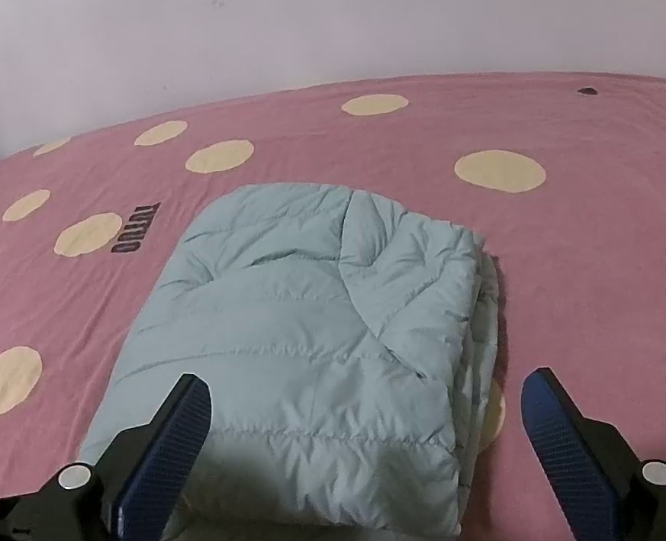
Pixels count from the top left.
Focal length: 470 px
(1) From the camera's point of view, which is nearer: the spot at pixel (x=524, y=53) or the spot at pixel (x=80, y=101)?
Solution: the spot at pixel (x=524, y=53)
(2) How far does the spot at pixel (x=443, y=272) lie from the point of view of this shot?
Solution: 292mm
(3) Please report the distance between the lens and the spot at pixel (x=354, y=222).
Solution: 333mm
